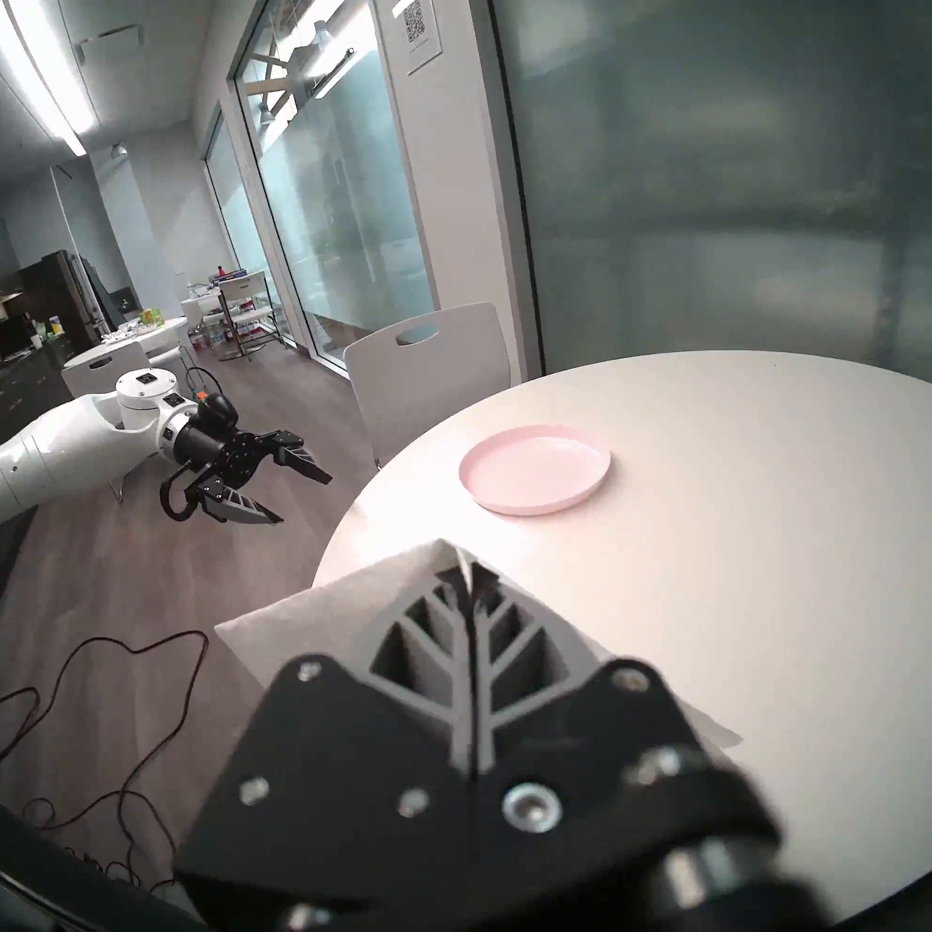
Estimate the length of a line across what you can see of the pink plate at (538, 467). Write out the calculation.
Actual size: about 18.3 cm
Edges: (459, 469), (607, 469)
Size in pixels = 607 - 459 = 148 px
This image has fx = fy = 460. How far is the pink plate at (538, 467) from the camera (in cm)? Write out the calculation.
Depth = focal length * actual size / size in pixels = 460 * 18.3 / 148 = 56.9 cm
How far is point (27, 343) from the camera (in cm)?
377.4
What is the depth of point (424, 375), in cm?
124.2
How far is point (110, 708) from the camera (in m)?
1.24
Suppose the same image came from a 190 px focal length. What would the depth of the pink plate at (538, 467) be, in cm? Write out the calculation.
Depth = focal length * actual size / size in pixels = 190 * 18.3 / 148 = 23.5 cm
